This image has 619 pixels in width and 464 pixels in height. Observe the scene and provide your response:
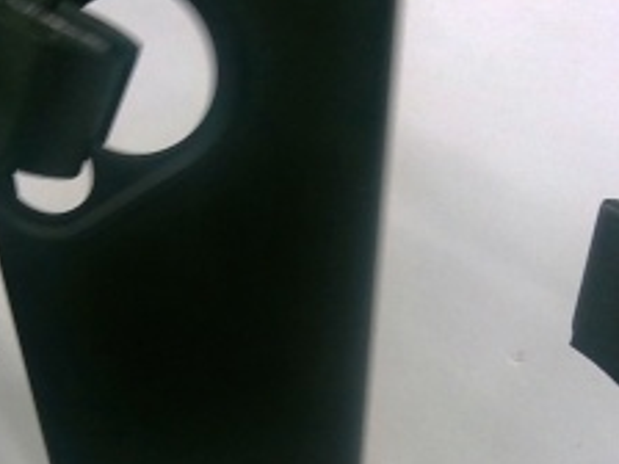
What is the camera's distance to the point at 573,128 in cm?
30.5

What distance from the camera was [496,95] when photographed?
32.8 centimetres

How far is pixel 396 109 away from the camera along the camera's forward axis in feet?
1.083

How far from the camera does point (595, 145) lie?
0.296 m

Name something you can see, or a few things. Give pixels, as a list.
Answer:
- case (233, 319)

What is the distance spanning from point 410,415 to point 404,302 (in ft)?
0.158

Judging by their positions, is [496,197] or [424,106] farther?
[424,106]

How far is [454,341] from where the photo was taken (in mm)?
236

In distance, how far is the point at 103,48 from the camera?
0.090 m

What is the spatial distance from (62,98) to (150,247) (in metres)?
0.035

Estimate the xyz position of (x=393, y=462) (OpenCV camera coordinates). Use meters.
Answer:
(0.028, 0.078, 0.208)

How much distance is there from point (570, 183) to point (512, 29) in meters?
0.128

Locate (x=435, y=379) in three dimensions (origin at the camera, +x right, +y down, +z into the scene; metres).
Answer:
(0.045, 0.054, 0.226)

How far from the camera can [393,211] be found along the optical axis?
282 mm

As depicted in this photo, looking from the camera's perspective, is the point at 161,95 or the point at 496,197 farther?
the point at 161,95

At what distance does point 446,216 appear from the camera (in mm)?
277

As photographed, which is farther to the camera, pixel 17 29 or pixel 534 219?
pixel 534 219

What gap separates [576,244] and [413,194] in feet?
0.231
